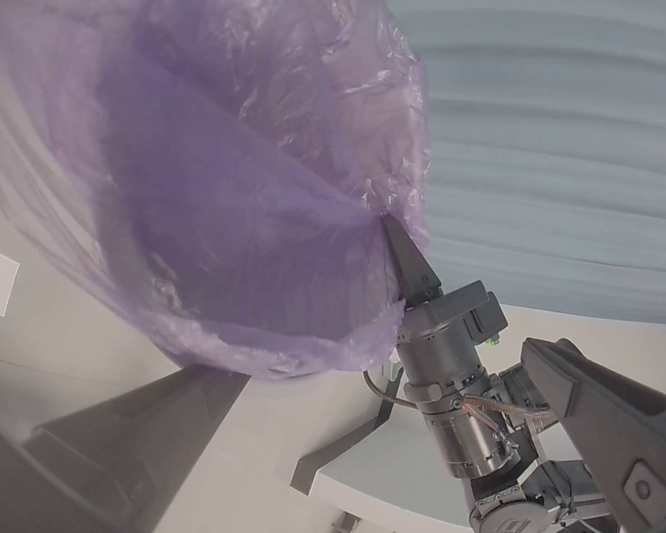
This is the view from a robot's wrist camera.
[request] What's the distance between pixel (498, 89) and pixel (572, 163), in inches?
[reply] 11.3 inches.
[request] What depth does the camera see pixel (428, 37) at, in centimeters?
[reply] 39.7 centimeters.
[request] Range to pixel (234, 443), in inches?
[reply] 32.7 inches.
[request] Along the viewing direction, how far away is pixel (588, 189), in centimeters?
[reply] 54.3 centimeters.
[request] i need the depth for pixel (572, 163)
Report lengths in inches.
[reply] 19.5 inches.
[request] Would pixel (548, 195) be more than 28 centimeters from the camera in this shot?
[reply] Yes.
